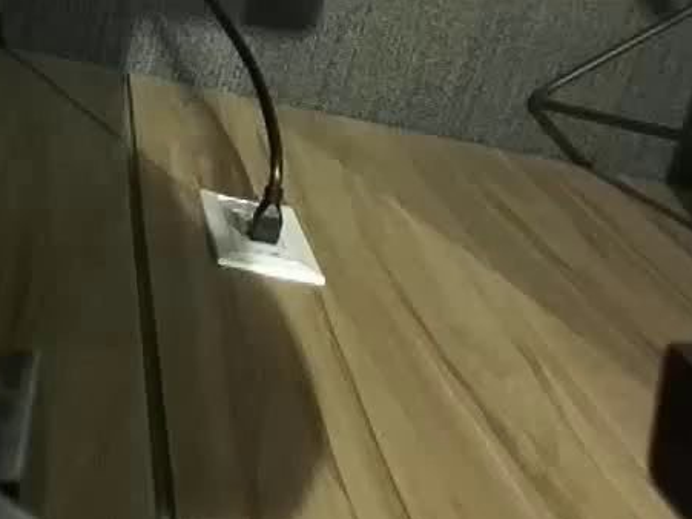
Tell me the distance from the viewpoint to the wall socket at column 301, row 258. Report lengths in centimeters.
86.8
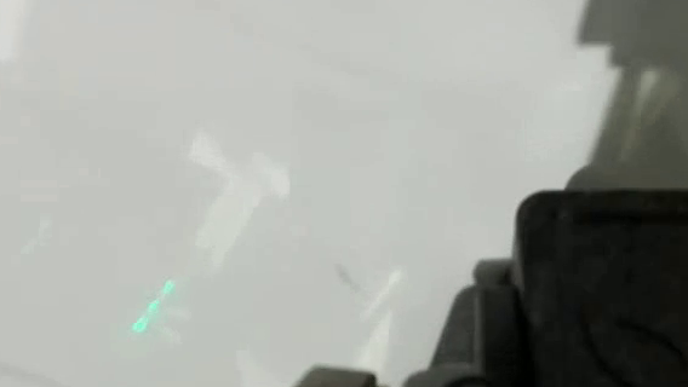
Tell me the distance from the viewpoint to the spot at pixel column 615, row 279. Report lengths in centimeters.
14.6
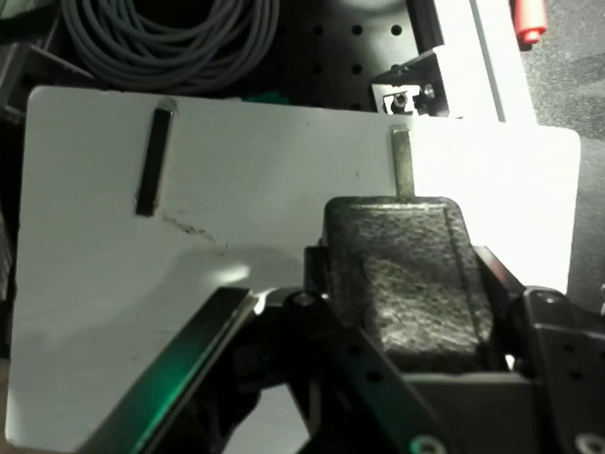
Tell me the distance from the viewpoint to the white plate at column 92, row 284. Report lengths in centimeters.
25.9
